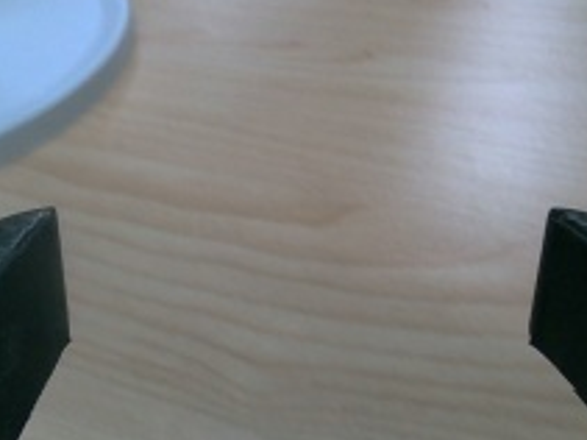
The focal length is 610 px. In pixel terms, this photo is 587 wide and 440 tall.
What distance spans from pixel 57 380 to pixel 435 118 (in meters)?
0.161

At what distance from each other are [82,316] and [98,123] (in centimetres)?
9.2

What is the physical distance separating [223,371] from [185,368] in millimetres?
10

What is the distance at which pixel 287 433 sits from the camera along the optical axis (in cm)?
14.5

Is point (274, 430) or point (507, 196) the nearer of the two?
point (274, 430)

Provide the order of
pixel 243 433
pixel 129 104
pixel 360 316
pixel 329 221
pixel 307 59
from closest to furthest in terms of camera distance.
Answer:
pixel 243 433 < pixel 360 316 < pixel 329 221 < pixel 129 104 < pixel 307 59

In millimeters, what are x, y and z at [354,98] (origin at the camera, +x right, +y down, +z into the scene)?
(24, -48, 242)

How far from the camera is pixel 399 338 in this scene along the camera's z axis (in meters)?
0.164

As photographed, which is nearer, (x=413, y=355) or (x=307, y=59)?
(x=413, y=355)

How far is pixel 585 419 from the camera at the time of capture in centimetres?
14.8

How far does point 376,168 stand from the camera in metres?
0.212

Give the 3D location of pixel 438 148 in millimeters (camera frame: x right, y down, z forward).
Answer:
(52, -25, 219)

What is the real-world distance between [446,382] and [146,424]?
0.248 ft

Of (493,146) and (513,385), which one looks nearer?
(513,385)

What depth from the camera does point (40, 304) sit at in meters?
0.089

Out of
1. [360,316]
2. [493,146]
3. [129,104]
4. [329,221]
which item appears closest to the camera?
[360,316]

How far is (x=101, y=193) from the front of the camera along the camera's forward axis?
0.204 meters

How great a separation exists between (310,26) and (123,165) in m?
0.122

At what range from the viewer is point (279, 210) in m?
0.198

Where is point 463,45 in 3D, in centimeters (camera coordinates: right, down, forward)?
(7.5, -7.7, 27.0)

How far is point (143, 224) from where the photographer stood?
19.4cm

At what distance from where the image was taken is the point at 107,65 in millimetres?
246

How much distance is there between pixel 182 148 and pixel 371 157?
0.069 m
